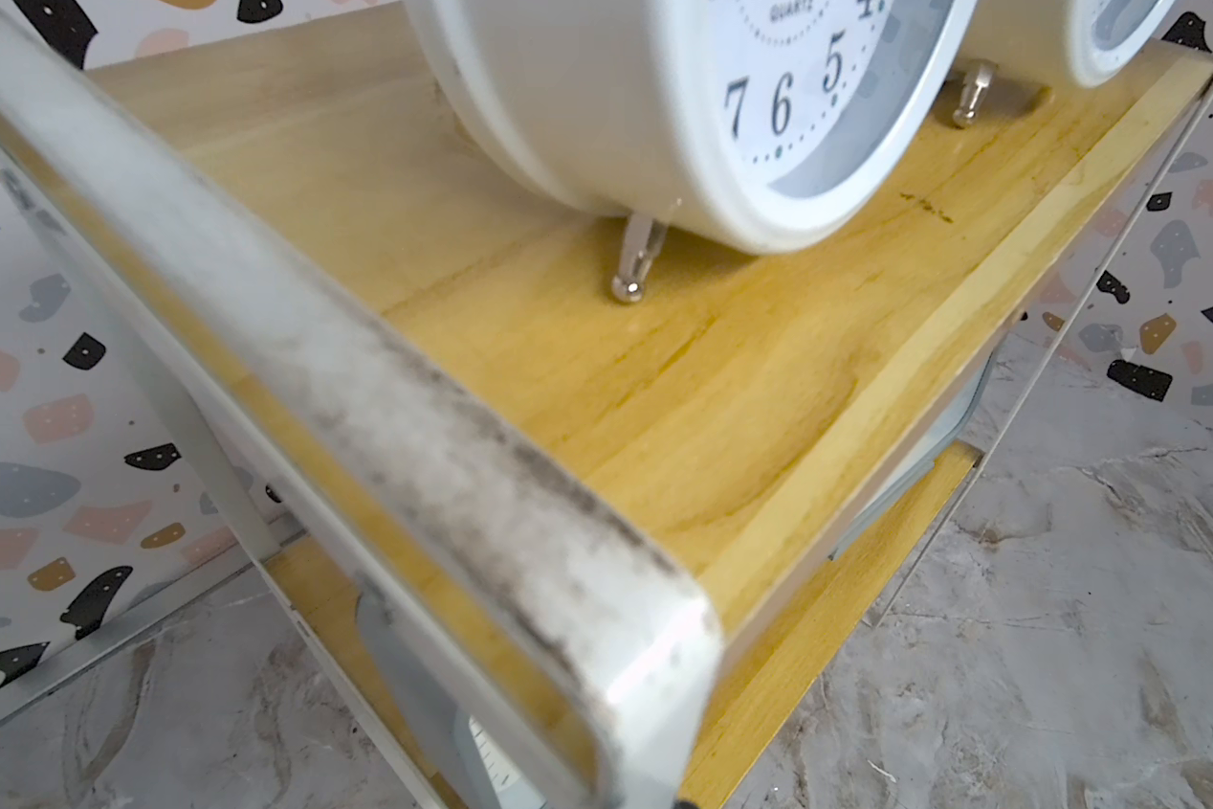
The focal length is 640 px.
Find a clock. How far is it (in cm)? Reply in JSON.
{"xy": [687, 42], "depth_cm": 6.7}
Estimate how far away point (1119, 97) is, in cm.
18.1
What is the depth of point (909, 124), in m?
0.107
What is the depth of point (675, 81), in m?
0.070
